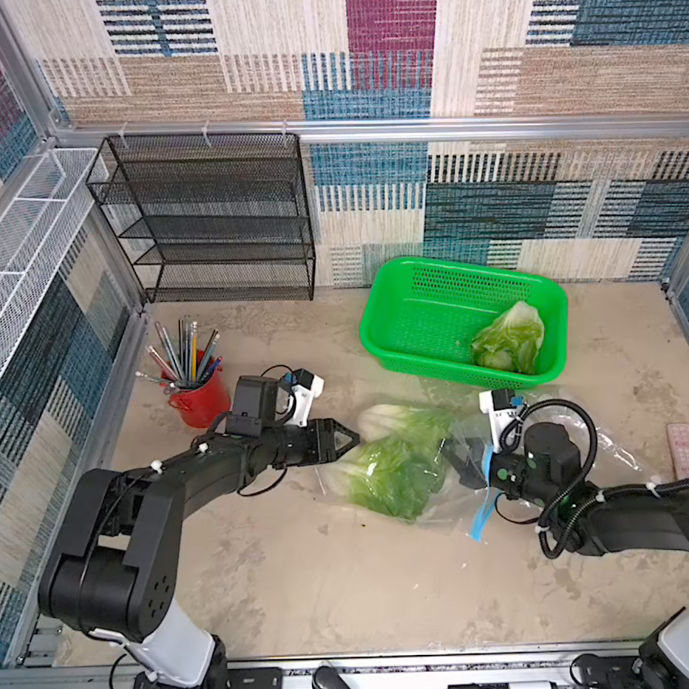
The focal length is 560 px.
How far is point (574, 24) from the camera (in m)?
0.842
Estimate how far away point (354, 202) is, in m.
1.099
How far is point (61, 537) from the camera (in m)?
0.477
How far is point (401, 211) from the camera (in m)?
1.113
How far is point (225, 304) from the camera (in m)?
1.208
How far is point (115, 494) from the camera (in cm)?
51.4
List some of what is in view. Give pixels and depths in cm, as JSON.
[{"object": "black wire mesh shelf", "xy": [199, 216], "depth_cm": 110.8}, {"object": "black handheld device on rail", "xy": [327, 680], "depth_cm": 70.7}]
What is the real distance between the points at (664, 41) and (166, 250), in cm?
97.0
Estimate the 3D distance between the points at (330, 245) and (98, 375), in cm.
53.2
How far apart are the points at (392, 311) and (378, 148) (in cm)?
32.0
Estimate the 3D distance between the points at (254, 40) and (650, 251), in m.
0.884
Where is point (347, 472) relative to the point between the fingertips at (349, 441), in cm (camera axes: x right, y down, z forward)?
0.0, 3.8, -5.4
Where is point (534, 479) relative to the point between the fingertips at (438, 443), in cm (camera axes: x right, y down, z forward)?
11.3, 2.2, -14.5
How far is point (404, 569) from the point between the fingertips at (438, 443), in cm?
19.6
